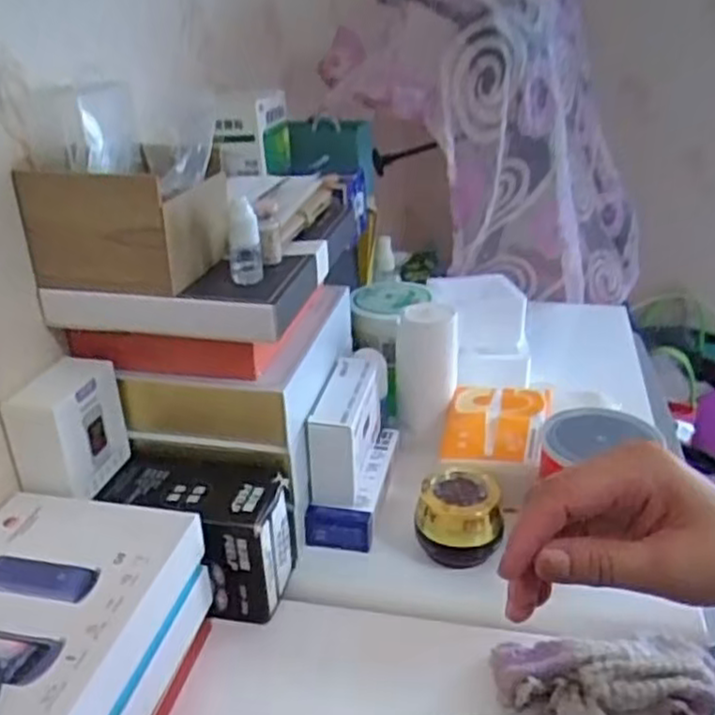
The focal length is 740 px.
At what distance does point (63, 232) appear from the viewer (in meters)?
0.473

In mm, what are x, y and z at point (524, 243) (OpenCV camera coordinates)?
(213, -146, 950)

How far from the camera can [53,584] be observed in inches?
16.27

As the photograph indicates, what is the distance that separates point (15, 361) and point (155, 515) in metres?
0.140

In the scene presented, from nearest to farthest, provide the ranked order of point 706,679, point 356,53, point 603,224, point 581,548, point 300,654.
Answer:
point 581,548, point 706,679, point 300,654, point 356,53, point 603,224

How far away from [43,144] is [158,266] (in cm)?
10.7

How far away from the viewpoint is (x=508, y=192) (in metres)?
0.863

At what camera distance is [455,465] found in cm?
59.1

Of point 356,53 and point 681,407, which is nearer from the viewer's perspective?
point 356,53

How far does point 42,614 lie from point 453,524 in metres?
0.279

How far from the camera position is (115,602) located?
0.397 m

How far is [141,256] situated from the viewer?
468 millimetres

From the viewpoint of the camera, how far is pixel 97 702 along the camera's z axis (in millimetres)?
353

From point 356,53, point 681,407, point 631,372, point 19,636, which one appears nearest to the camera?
point 19,636

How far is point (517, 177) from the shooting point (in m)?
0.849

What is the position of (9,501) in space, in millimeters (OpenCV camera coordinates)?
(-223, 93, 477)

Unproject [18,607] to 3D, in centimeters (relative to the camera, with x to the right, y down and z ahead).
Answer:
(-18.1, 13.3, 39.6)

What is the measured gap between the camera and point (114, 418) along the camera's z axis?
52.5cm

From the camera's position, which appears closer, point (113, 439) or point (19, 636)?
point (19, 636)

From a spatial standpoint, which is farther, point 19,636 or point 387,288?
point 387,288

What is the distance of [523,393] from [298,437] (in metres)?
0.232

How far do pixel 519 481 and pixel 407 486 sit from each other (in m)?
0.112
